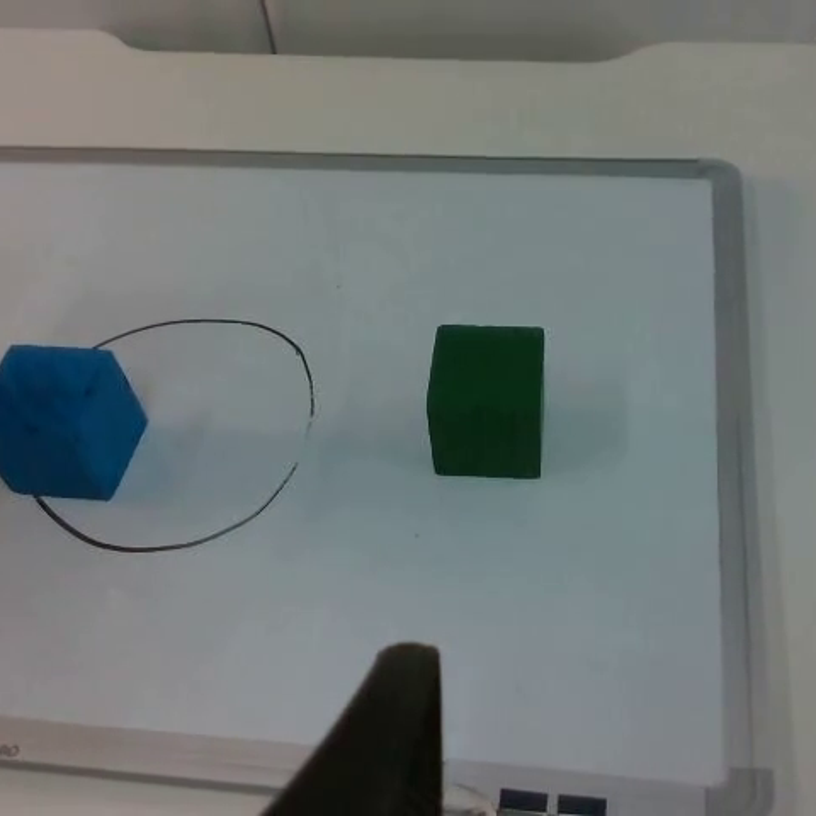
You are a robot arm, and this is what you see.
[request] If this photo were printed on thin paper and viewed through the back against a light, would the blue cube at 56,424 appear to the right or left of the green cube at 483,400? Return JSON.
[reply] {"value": "right"}
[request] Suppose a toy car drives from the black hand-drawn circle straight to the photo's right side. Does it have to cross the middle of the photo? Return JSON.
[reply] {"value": "yes"}
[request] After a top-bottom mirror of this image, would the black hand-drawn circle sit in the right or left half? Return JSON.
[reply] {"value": "left"}
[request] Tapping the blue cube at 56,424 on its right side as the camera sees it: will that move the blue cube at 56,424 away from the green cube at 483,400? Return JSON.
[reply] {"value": "yes"}
